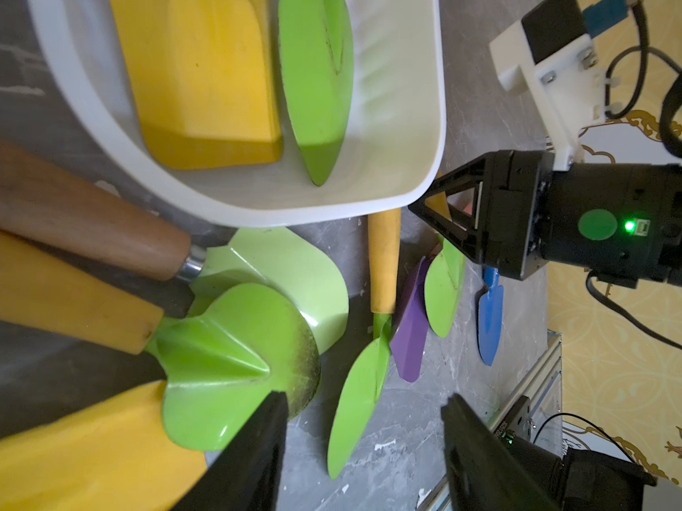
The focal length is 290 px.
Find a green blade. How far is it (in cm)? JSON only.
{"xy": [364, 384], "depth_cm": 18.2}
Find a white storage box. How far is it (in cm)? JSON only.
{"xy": [384, 173], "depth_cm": 17.7}
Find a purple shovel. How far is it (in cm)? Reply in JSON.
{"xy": [409, 327], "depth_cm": 23.0}
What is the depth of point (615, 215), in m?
0.14
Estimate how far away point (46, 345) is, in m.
0.11
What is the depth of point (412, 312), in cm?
23.3
